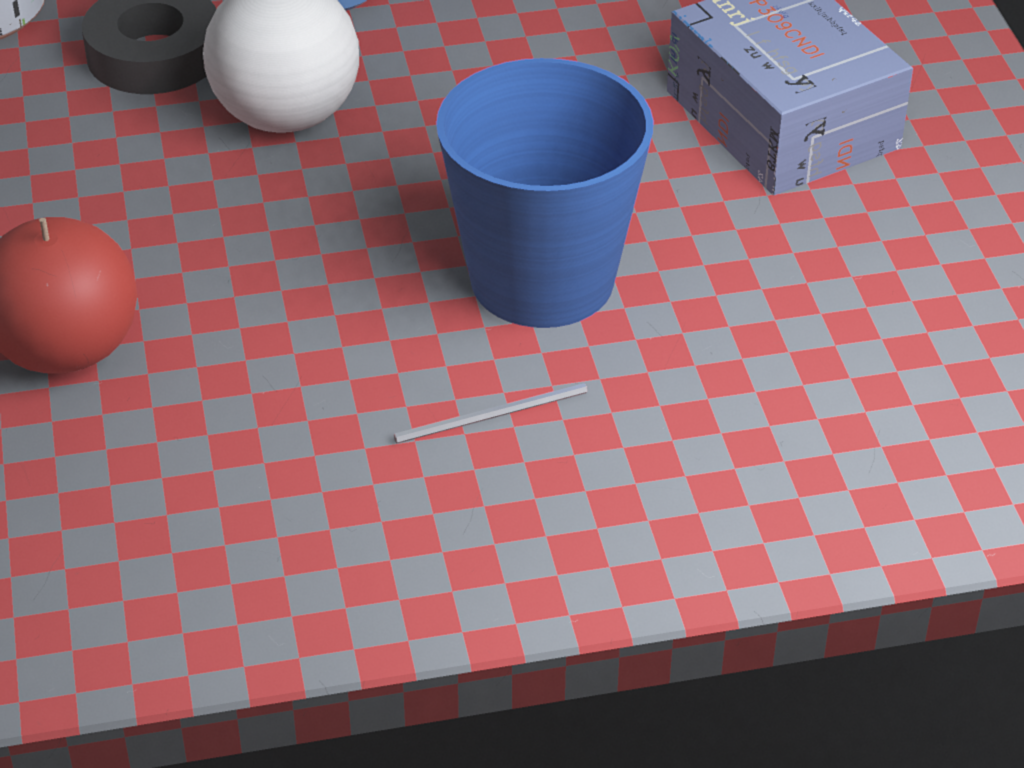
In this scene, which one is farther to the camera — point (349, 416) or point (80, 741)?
point (349, 416)

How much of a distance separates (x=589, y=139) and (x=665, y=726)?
80.8 cm

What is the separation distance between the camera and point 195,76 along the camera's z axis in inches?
43.18

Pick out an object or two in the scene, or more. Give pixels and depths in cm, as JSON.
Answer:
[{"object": "ball", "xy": [281, 61], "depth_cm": 102.1}, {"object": "box", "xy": [788, 86], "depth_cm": 102.0}]

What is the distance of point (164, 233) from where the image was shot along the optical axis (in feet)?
3.342

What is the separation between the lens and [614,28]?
113.3 centimetres

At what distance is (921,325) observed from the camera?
976 mm

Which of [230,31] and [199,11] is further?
[199,11]

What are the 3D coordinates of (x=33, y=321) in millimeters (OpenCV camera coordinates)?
(-191, -25, 912)

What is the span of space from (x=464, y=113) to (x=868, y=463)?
22.3 centimetres

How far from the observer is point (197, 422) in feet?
3.059

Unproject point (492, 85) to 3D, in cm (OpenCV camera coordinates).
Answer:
(-0.8, -12.6, 96.6)

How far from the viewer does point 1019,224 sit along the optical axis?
3.361 ft

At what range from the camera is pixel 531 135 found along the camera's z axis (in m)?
0.986

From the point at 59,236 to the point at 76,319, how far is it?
36 mm

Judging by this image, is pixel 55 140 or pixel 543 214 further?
pixel 55 140

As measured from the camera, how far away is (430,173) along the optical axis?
1.050m

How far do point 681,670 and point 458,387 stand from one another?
0.160 metres
